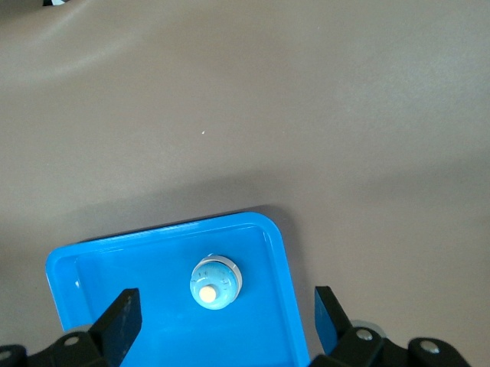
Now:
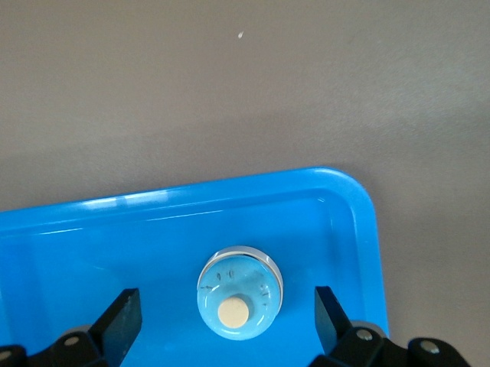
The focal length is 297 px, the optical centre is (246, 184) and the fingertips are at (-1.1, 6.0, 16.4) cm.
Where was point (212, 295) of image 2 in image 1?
[197, 285]
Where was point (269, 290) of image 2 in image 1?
[229, 280]
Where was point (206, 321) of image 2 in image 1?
[195, 299]
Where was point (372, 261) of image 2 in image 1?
[281, 264]
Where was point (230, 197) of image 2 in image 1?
[202, 231]
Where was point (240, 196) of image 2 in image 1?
[207, 230]
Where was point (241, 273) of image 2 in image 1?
[211, 272]
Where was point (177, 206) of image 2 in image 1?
[176, 236]
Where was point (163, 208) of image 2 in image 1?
[169, 237]
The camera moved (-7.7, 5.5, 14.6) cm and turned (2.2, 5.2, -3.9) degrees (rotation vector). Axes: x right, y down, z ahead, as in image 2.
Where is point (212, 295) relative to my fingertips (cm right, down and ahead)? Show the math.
In image 1: (197, 285)
Lens distortion: small
Without the rotation = (197, 285) rotated by (-2.2, -5.2, 3.9) degrees = (160, 295)
Disparity in x = 160 - 212 = -52 px
Pixels from centre = 160 - 246 = -86 px
Depth = (focal length * move right - pixels from centre * move ahead) / disparity = (297 * (-7.7) - (-86) * 14.6) / (-52) = (-2286.9 - (-1255.6)) / (-52) = -1031.3 / (-52) = 19.8 cm
Right of the camera = (x - centre x) * depth / focal length = (212 - 246) * 19.8 / 297 = -2.3 cm
Down from the camera = (y - centre y) * depth / focal length = (295 - 184) * 19.8 / 297 = 7.4 cm
Offset = (right, down, depth) - fingertips = (-2.3, 7.4, 19.8) - (-1.1, 6.0, 16.4) = (-1.2, 1.4, 3.4) cm
Between the fingers? no
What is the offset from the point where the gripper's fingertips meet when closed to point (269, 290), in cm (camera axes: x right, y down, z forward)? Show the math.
In image 1: (229, 280)
Lens distortion: small
Without the rotation = (229, 280) rotated by (-2.2, -5.2, 3.9) degrees = (194, 291)
Disparity in x = 194 - 269 = -75 px
Pixels from centre = 194 - 246 = -52 px
Depth = (focal length * move right - pixels from centre * move ahead) / disparity = (297 * (-7.7) - (-52) * 14.6) / (-75) = (-2286.9 - (-759.2)) / (-75) = -1527.7 / (-75) = 20.4 cm
Right of the camera = (x - centre x) * depth / focal length = (269 - 246) * 20.4 / 297 = 1.6 cm
Down from the camera = (y - centre y) * depth / focal length = (290 - 184) * 20.4 / 297 = 7.3 cm
Offset = (right, down, depth) - fingertips = (1.6, 7.3, 20.4) - (-1.1, 6.0, 16.4) = (2.7, 1.3, 4.0) cm
Between the fingers? no
